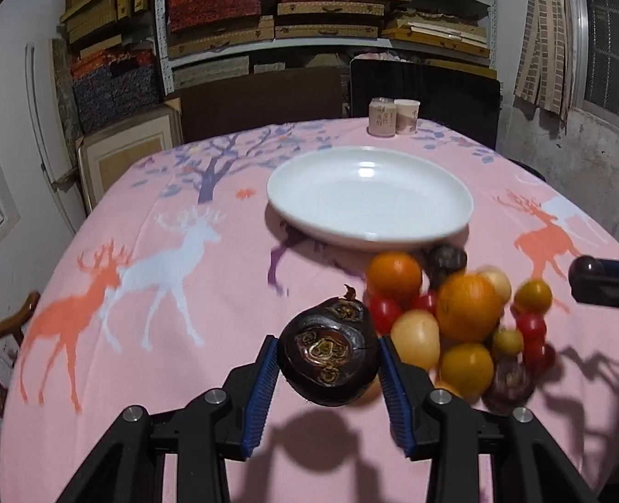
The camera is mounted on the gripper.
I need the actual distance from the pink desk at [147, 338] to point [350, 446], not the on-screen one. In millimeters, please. 183 millimetres.
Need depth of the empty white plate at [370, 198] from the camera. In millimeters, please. 362 millimetres.
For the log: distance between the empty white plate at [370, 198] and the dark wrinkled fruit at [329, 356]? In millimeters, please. 290 millimetres.
